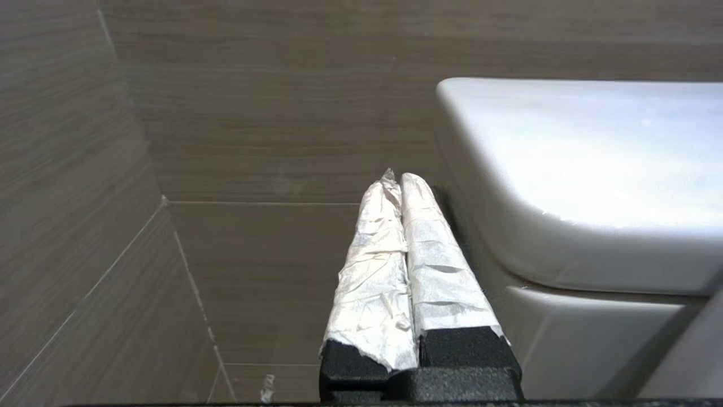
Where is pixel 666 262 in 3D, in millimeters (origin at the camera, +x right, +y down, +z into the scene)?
(110, 18, 132)

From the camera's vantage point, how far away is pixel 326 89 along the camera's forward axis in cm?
39.4

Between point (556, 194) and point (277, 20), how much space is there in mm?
321

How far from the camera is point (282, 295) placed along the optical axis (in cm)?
54.2

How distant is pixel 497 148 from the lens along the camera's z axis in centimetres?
17.6

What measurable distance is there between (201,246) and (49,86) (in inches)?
10.58

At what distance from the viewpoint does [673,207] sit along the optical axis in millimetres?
137

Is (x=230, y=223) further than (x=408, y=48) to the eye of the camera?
Yes

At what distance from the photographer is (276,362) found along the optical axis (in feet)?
2.01

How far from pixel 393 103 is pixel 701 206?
307 millimetres

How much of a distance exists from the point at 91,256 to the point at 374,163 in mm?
296

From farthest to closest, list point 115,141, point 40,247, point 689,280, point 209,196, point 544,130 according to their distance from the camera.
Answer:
point 209,196 > point 115,141 > point 40,247 > point 544,130 > point 689,280

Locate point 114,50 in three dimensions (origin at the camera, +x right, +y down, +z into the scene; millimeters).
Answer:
(-242, -159, 356)

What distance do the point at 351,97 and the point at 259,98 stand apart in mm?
100

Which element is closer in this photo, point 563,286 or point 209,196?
point 563,286

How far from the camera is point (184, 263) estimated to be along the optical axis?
0.50 metres

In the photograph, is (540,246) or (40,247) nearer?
(540,246)

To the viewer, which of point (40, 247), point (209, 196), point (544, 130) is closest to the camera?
point (544, 130)

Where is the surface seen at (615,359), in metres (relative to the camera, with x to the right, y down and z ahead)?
(0.108, 0.062, 0.157)

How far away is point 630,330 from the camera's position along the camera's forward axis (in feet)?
0.49

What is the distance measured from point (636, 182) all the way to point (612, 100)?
12.1 centimetres

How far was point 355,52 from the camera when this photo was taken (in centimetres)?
37.4

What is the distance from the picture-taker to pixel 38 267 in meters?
0.26
